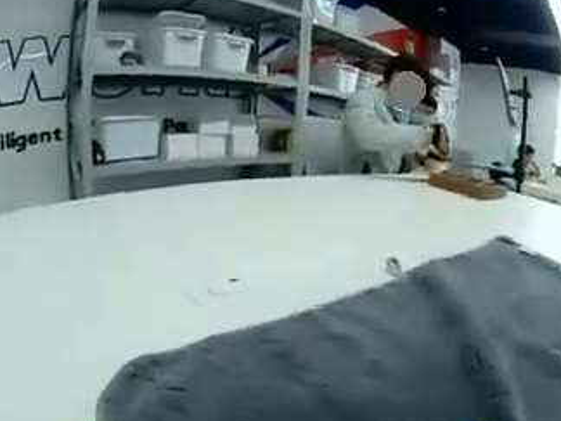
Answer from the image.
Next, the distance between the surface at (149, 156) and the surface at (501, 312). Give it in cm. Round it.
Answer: Straight line: 223 centimetres.
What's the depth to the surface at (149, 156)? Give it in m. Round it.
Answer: Around 2.23 metres.
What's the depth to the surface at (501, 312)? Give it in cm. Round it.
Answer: Roughly 32 centimetres.
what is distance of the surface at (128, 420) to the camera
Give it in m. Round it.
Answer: It's roughly 0.16 metres from the lens.
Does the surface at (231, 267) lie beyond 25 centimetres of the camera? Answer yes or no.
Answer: Yes.
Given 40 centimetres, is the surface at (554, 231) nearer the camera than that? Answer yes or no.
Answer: No.
